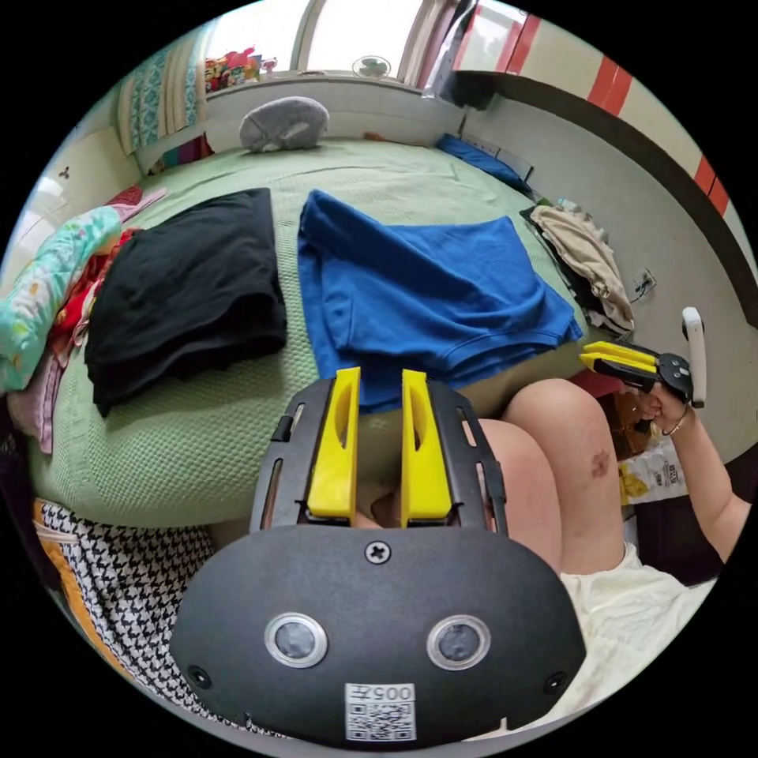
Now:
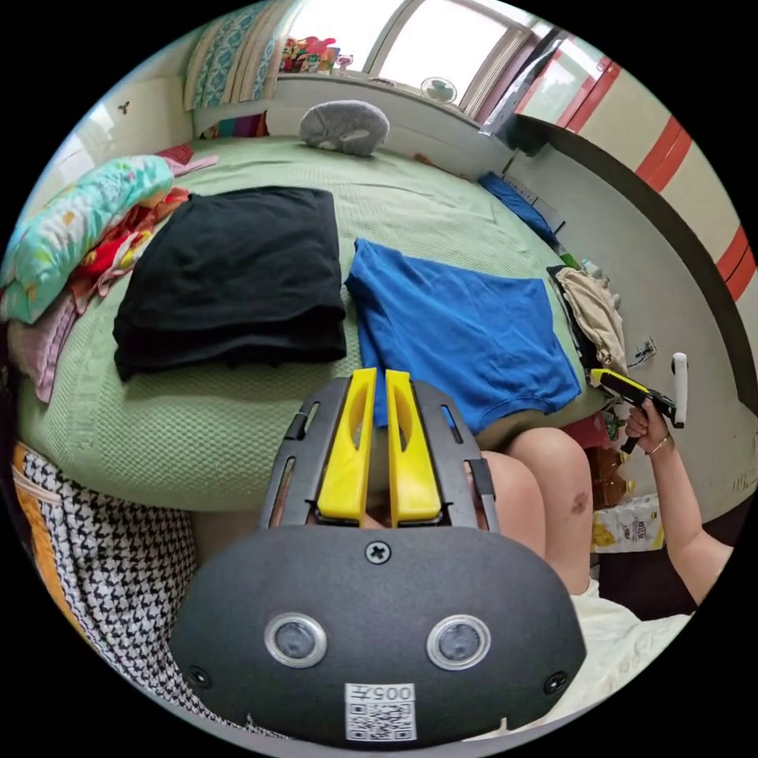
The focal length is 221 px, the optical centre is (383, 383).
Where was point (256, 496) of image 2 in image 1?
[230, 503]
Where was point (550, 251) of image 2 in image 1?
[522, 197]
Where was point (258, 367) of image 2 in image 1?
[208, 374]
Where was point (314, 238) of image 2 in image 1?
[246, 235]
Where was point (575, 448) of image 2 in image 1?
[586, 399]
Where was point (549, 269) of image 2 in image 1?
[522, 213]
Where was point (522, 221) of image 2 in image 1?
[487, 174]
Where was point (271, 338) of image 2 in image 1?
[205, 341]
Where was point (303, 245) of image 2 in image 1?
[235, 244]
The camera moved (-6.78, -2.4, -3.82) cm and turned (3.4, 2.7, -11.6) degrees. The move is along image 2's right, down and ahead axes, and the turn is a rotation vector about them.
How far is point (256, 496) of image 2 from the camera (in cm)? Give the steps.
Match in image 1: (230, 503)
Lens distortion: too large to triangulate
Depth by eye: about 23.9 cm
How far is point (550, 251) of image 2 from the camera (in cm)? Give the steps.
Match in image 1: (522, 197)
Lens distortion: too large to triangulate
Depth by eye: about 100.4 cm
